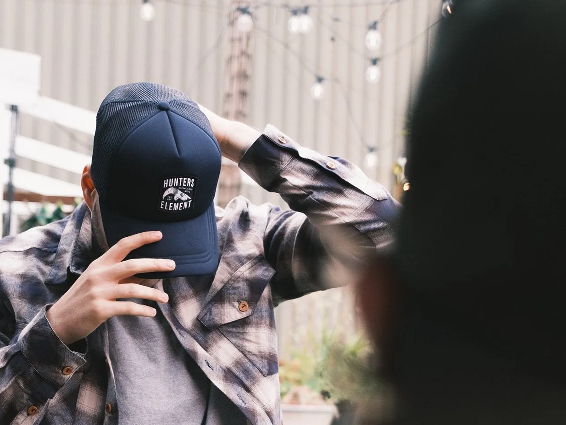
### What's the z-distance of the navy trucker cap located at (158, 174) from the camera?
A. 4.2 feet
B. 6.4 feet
B

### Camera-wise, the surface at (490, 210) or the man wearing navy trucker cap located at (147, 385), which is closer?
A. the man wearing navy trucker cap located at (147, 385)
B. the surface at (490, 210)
B

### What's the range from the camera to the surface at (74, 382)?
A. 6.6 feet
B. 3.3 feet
A

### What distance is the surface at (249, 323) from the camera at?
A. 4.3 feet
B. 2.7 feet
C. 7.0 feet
C

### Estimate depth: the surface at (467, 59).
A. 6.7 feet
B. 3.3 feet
B

